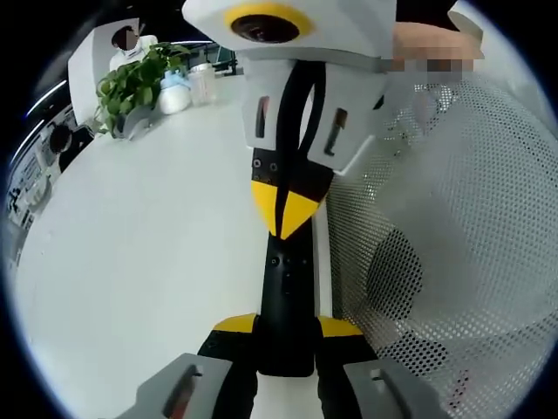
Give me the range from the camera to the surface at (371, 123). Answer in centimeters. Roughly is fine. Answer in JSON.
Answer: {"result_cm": 8}
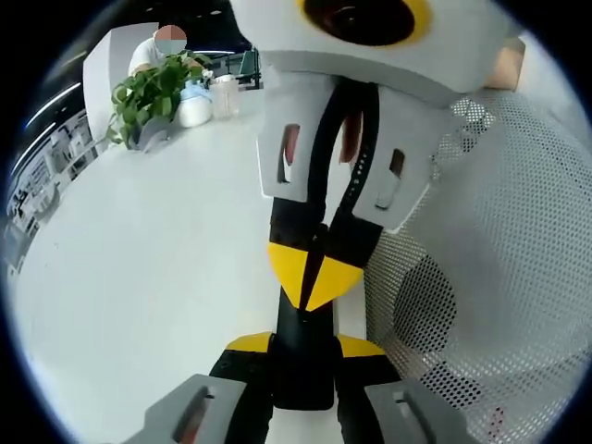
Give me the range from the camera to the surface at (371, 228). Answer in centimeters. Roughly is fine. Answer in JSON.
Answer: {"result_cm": 8}
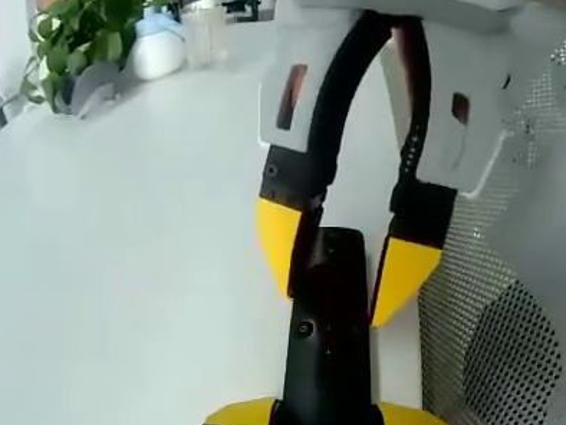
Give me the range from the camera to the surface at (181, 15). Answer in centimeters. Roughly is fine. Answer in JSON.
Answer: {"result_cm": 46}
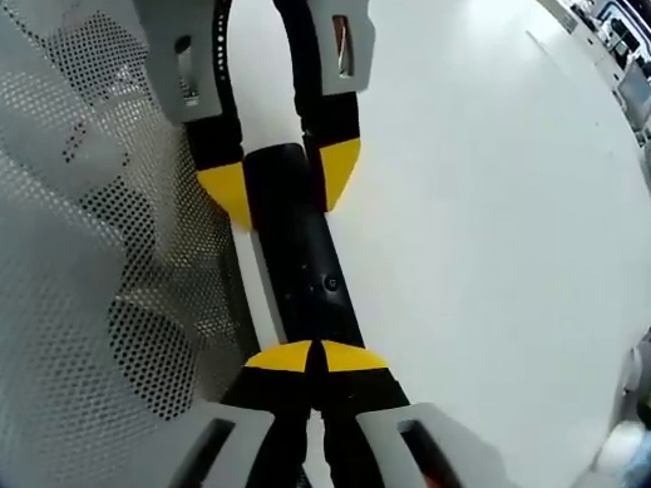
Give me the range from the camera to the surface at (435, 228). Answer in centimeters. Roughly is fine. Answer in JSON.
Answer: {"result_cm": 16}
